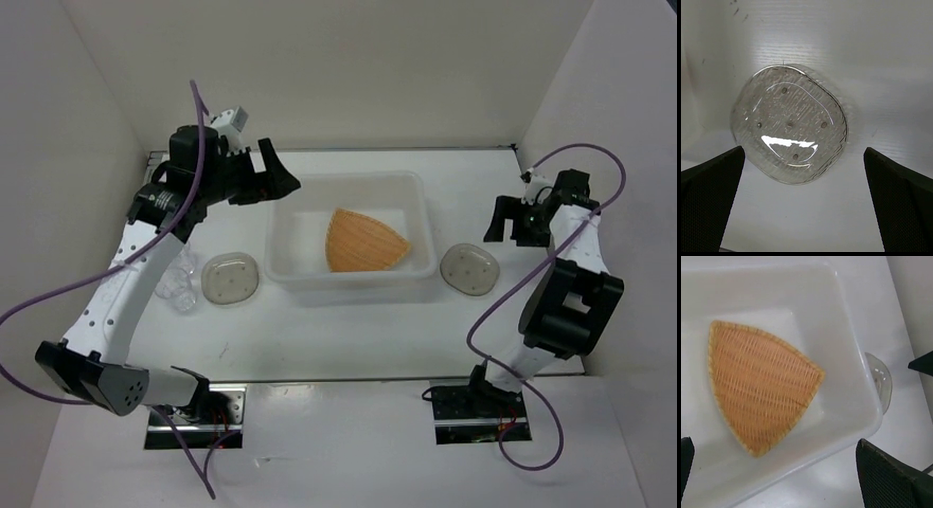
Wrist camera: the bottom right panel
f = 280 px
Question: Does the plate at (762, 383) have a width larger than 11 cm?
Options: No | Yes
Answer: Yes

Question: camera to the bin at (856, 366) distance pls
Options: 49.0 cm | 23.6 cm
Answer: 49.0 cm

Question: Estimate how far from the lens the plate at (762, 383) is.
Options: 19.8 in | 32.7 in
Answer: 19.8 in

